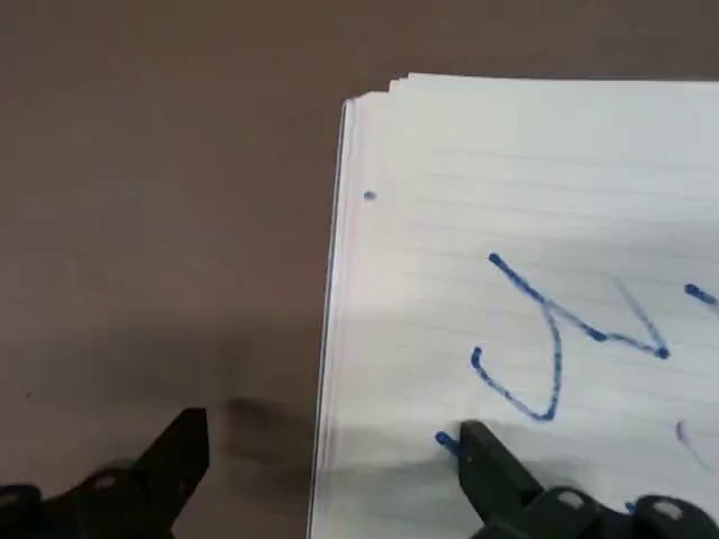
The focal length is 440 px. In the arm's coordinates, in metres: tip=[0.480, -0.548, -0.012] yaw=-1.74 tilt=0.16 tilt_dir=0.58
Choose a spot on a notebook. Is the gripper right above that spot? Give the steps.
Notebook: at (522, 286)
Spot straight below the gripper: (338, 416)
Gap right in the picture ≈ 0.061 m
Gap up in the picture ≈ 0.047 m
Picture right, in the arm's axes = (cos(yaw), sin(yaw)) = (cos(-1.74), sin(-1.74)) = (-0.168, -0.986)
Picture up, in the arm's axes = (-sin(yaw), cos(yaw)) = (0.986, -0.168)
Move = gap right * picture right + gap up * picture up = 0.061 * (-0.168, -0.986) + 0.047 * (0.986, -0.168) = (0.036, -0.068) m
Goal = tip + move = (0.480, -0.548) + (0.036, -0.068) = (0.516, -0.616) m
Length of the move = sqrt(0.036^2 + (-0.068)^2) = 0.077 m
Lined up (within 0.02 m)? 0.077 >= 0.02, so no
